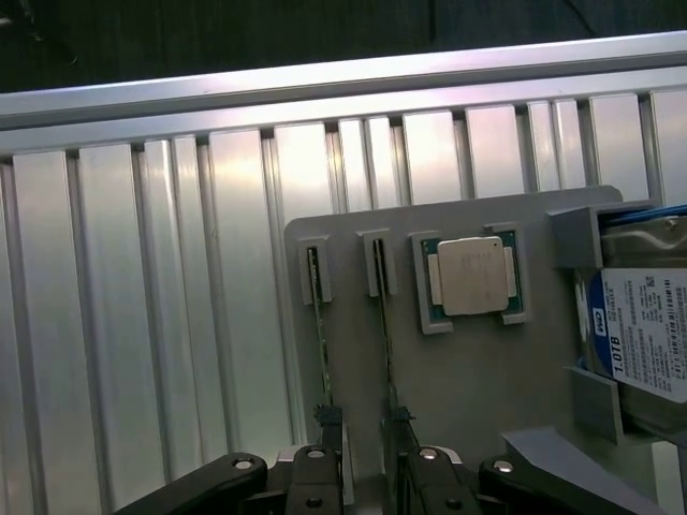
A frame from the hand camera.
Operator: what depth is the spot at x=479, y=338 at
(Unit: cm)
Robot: Roughly 25.1 cm
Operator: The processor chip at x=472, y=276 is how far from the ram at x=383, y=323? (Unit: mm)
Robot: Roughly 57 mm
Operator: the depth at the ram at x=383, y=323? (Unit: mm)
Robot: Roughly 238 mm
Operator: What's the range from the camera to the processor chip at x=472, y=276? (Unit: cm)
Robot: Roughly 23.9 cm
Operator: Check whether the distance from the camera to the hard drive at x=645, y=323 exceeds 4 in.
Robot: Yes
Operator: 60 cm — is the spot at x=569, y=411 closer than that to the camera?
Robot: Yes
